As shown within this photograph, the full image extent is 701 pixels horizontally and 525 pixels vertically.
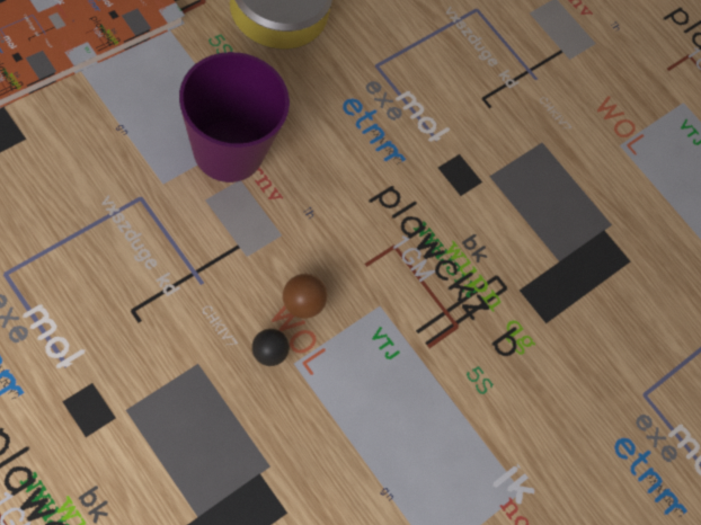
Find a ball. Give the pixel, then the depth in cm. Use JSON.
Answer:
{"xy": [271, 347], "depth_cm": 71.7}

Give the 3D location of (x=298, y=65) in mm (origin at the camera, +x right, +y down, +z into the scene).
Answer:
(-44, -166, 842)

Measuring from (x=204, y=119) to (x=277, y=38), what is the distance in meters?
0.10

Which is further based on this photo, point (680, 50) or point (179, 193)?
point (680, 50)

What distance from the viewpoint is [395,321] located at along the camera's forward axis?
2.526 ft

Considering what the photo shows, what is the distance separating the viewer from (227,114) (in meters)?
0.80

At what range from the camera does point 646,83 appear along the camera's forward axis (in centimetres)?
89.7

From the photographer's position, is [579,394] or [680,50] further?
[680,50]

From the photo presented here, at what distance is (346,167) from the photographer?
0.81m

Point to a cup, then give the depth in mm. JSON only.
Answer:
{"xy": [232, 113], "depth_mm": 798}

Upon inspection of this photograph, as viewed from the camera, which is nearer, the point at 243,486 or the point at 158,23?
the point at 243,486

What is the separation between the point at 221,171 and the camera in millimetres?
767

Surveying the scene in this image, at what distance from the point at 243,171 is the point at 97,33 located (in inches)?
6.77

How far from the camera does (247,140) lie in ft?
2.63

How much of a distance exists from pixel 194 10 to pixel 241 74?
0.12 metres

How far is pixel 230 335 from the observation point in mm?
744

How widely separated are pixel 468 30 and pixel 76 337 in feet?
1.41

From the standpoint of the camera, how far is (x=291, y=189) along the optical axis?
2.616 feet

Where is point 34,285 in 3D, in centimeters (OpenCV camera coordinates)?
(-23.2, 1.7, 73.3)
